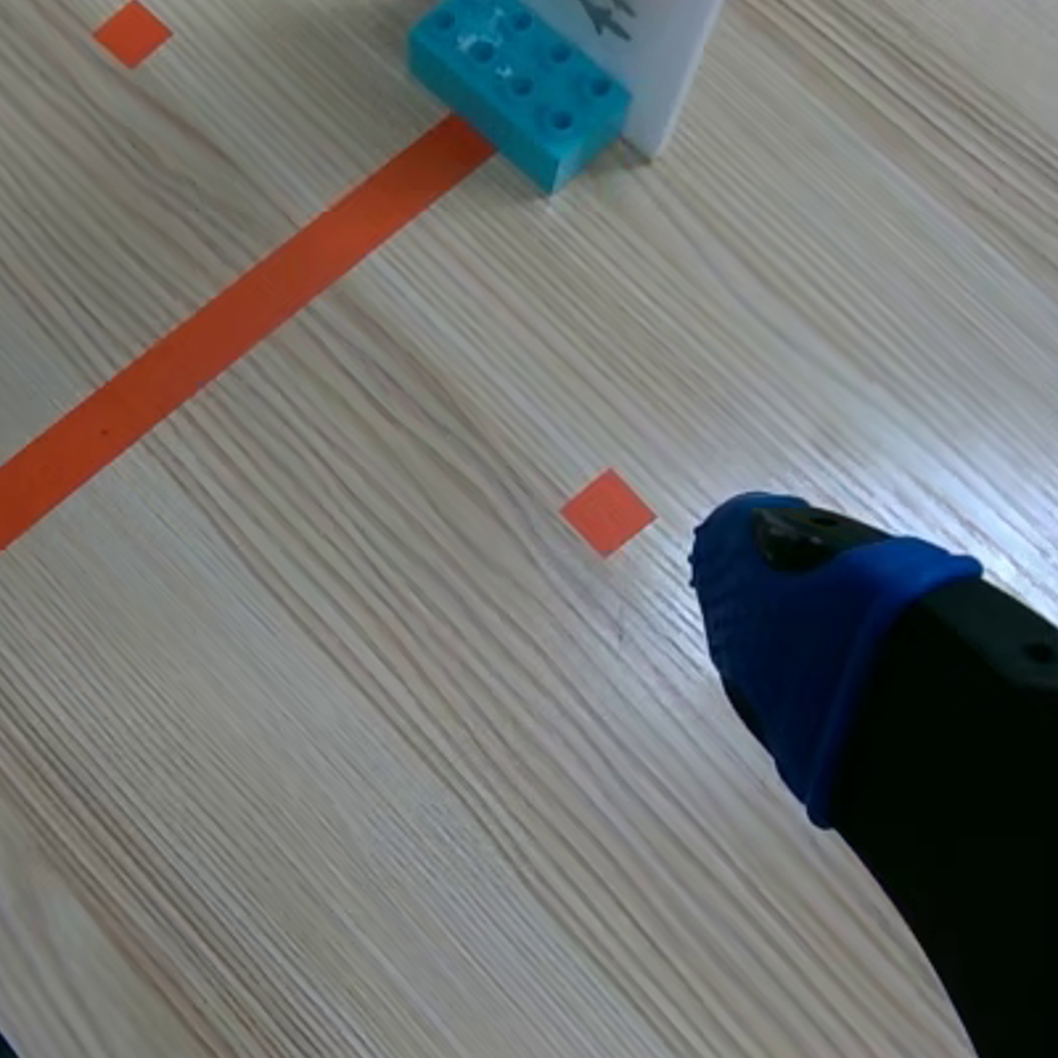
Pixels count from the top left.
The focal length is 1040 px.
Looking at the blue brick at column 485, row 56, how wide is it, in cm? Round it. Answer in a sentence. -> The breadth of the blue brick at column 485, row 56 is about 4 cm.
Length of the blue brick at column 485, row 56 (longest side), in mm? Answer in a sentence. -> End to end, the blue brick at column 485, row 56 spans about 67 mm.
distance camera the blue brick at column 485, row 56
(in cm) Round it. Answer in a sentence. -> The blue brick at column 485, row 56 sits 31 cm from the camera.
